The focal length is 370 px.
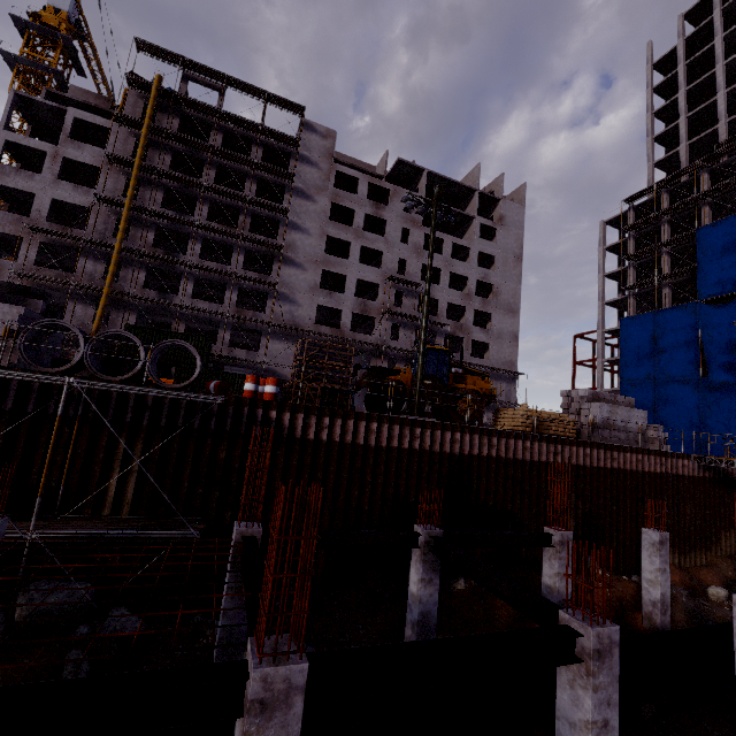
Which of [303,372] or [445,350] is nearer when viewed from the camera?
[303,372]

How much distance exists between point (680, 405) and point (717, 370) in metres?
4.65

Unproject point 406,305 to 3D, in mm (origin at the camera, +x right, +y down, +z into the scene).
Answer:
(4538, -7382, 43344)

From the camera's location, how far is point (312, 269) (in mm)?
39531

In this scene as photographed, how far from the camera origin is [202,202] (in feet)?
118

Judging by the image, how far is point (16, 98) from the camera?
32000 millimetres

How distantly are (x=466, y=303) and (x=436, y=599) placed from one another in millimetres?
40642

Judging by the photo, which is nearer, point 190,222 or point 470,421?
point 470,421

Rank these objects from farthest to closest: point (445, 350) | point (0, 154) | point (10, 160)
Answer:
point (10, 160) > point (0, 154) > point (445, 350)

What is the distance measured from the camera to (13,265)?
1187 inches

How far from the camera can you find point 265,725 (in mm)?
3854

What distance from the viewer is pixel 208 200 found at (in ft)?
119

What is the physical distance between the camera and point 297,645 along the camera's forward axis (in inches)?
168

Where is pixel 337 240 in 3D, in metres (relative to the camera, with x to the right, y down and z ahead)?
(-3.54, -14.74, 42.69)

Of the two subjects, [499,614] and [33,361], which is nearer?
[33,361]

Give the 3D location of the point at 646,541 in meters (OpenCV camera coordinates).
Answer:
(10.63, 6.60, 14.02)

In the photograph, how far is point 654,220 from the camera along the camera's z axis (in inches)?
1766

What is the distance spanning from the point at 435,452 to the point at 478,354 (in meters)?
36.6

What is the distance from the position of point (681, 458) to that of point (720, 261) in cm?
2759

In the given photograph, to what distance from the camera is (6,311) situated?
1350cm

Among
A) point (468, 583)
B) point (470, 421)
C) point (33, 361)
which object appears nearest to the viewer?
point (33, 361)

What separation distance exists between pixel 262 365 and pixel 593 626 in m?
33.9

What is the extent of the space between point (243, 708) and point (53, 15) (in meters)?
69.1
